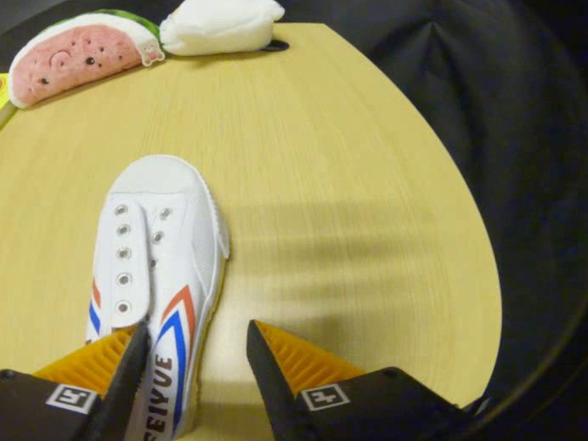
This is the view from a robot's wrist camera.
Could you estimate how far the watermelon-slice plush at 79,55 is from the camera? 23.8 cm
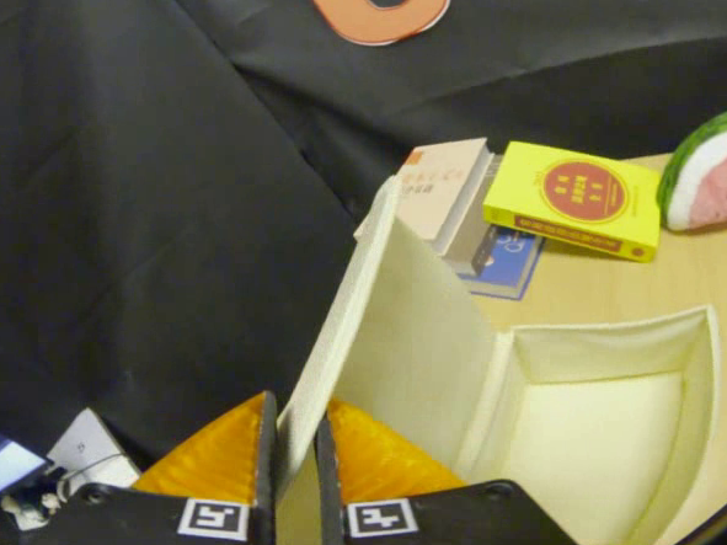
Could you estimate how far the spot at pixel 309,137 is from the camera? 96.7 cm
